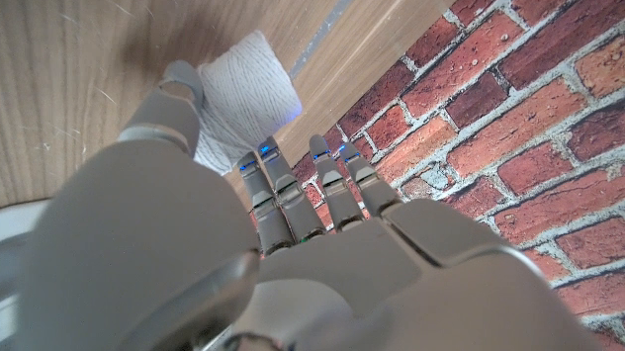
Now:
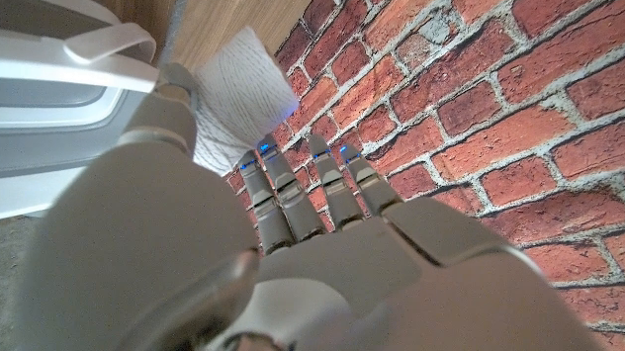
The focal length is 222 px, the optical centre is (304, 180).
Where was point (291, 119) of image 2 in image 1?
hidden
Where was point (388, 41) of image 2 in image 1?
[393, 178]
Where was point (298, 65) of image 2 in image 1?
[310, 183]
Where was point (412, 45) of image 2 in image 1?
[416, 186]
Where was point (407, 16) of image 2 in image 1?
[409, 163]
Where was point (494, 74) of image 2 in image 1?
[491, 219]
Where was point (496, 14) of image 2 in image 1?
[485, 174]
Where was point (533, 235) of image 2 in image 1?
out of view
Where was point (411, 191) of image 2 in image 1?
hidden
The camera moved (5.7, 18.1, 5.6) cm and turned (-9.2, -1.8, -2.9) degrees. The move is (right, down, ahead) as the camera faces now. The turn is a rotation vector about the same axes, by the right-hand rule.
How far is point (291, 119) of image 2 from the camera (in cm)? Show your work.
Match in image 1: hidden, so can't triangulate
Depth ≈ 64.4 cm
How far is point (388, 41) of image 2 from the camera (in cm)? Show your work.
Match in image 1: (393, 178)
Lens distortion: small, but non-square pixels can throw off triangulation
Depth ≈ 44.0 cm
